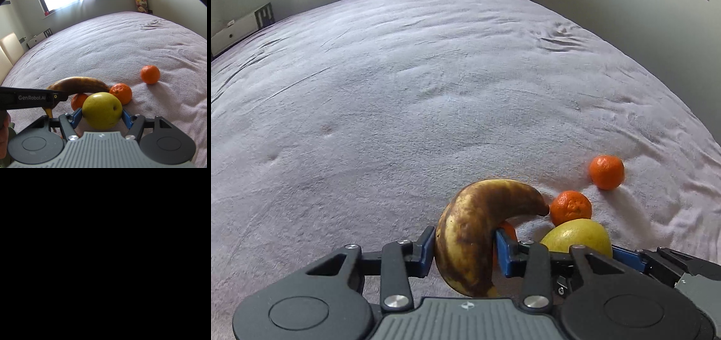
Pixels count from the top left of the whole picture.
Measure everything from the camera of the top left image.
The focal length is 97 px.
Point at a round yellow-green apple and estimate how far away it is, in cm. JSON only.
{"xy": [101, 109], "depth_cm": 11.3}
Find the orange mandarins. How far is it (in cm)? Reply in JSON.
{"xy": [150, 74], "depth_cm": 18.7}
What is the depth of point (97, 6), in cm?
151.8
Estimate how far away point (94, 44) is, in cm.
43.2
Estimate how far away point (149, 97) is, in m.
0.185
